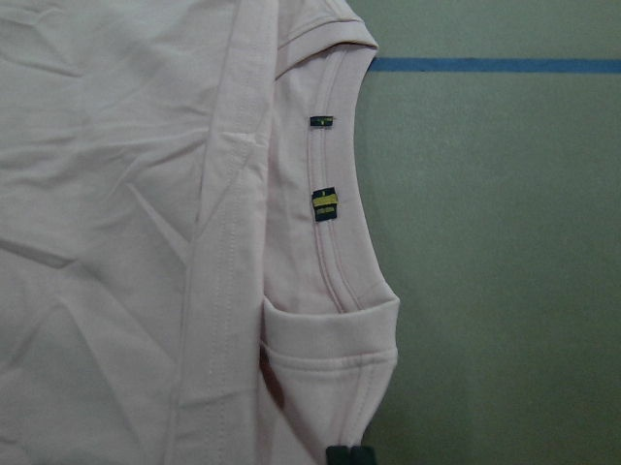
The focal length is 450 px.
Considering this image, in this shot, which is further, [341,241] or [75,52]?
[75,52]

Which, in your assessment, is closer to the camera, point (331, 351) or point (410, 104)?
point (331, 351)

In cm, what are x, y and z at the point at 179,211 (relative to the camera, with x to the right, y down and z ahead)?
(-6.5, -1.0, 22.2)

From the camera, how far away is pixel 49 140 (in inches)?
9.40

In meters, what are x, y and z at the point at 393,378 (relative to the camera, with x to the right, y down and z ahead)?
(0.035, 0.063, 0.192)

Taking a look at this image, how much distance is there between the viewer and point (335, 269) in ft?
0.688

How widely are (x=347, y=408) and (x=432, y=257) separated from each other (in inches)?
3.23

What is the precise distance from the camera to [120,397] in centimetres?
18.9

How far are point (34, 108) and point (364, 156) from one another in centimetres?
18.3

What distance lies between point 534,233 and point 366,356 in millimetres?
107

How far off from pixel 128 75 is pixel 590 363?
27.6cm

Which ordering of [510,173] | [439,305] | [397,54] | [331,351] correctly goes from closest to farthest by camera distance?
[331,351] < [439,305] < [510,173] < [397,54]

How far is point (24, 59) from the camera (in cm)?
26.1

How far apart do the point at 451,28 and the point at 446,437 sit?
225 mm

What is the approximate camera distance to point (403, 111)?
24.6 cm

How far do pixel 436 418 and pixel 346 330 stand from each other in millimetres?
54

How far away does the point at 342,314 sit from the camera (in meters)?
0.201

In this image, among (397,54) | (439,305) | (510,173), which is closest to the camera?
(439,305)

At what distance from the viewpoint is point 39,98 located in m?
0.250

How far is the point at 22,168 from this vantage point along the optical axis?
232 millimetres

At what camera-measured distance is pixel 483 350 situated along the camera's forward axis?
0.197m

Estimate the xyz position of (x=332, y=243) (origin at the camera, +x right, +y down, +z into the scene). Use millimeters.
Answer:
(10, 6, 215)

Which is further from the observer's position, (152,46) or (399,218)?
(152,46)
